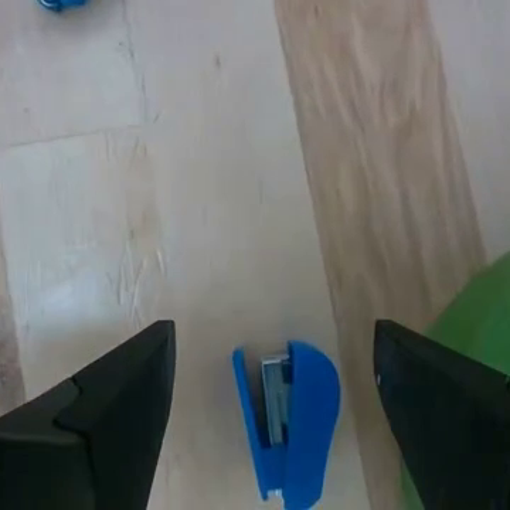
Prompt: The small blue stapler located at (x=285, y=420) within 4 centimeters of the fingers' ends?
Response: yes

